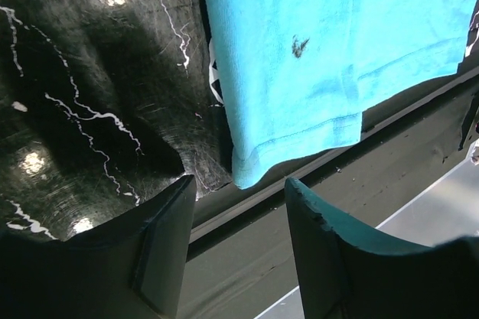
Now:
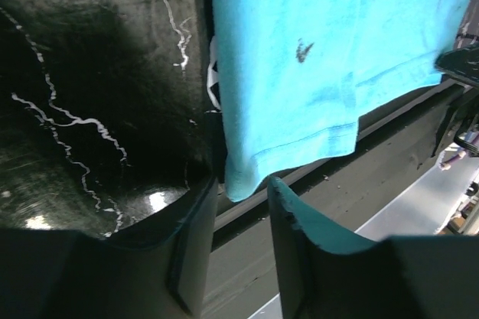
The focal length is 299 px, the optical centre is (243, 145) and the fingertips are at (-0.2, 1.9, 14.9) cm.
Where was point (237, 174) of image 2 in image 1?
[241, 162]
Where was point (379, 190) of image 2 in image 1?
[401, 184]
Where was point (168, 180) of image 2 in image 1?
[180, 168]
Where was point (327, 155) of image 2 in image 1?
[332, 146]
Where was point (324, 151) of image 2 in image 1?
[330, 142]
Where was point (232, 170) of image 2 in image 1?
[237, 159]
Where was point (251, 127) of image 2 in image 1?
[251, 118]
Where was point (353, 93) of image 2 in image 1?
[355, 85]
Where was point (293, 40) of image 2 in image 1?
[287, 37]
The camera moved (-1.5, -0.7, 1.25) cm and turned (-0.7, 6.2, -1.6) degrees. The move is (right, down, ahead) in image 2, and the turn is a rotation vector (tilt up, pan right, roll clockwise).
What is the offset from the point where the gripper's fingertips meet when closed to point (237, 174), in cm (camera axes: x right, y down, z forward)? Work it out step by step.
Match in image 1: (241, 162)
Lens distortion: small
Corrected for the turn = (241, 162) rotated by (0.7, -6.2, 1.6) degrees = (208, 158)
Parallax in x = 208 - 237 = -29 px
Pixels from centre = 208 - 243 = -35 px
Depth = (focal length · move right - pixels from centre · move ahead) / parallax = (299 · (-1.5) - (-35) · 1.25) / (-29) = (-448.5 - (-43.75)) / (-29) = -404.75 / (-29) = 14.0 cm
Right of the camera = (x - centre x) · depth / focal length = (237 - 243) · 14.0 / 299 = -0.3 cm
Down from the camera = (y - centre y) · depth / focal length = (174 - 145) · 14.0 / 299 = 1.4 cm
Offset = (right, down, depth) - fingertips = (-0.3, 1.4, 14.0) - (-0.2, 1.9, 14.9) = (-0.1, -0.5, -0.9) cm
If I closed now, would that point be between the fingertips? maybe
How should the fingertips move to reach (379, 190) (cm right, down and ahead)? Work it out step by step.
Match in image 1: (401, 184)
Lens distortion: small
Corrected for the turn = (401, 184) rotated by (0.7, -6.2, 1.6) degrees = (360, 182)
Parallax in x = 360 - 379 = -19 px
Pixels from centre = 360 - 243 = 117 px
Depth = (focal length · move right - pixels from centre · move ahead) / parallax = (299 · (-1.5) - 117 · 1.25) / (-19) = (-448.5 - 146.25) / (-19) = -594.75 / (-19) = 31.3 cm
Right of the camera ≈ 14.4 cm
Down from the camera ≈ 4.8 cm
Offset = (right, down, depth) - fingertips = (14.4, 4.8, 31.3) - (-0.2, 1.9, 14.9) = (14.6, 2.9, 16.4) cm
If I closed now, would that point be between the fingertips? no
